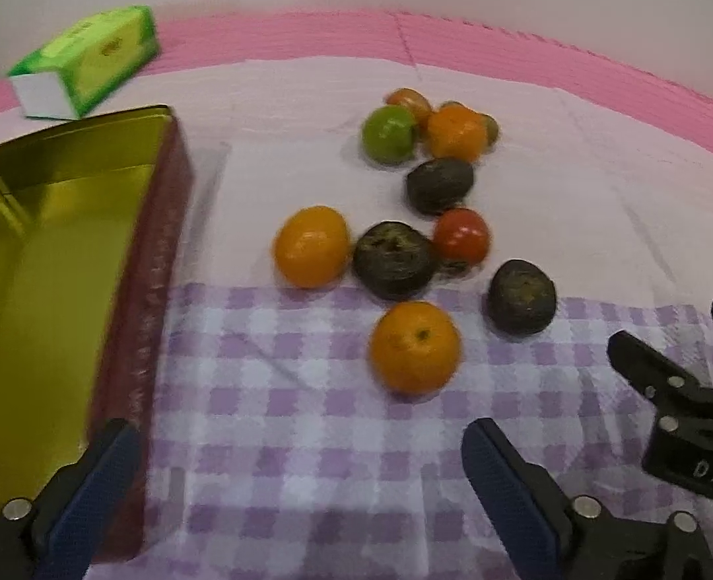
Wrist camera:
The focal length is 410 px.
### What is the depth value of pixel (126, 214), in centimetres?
21.3 centimetres

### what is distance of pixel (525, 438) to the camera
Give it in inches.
6.4 inches

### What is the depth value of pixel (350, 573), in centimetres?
12.9 centimetres

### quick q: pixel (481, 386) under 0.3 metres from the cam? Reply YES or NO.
YES

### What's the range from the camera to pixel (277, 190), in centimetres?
22.8 centimetres

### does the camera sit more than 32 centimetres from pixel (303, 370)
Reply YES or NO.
NO

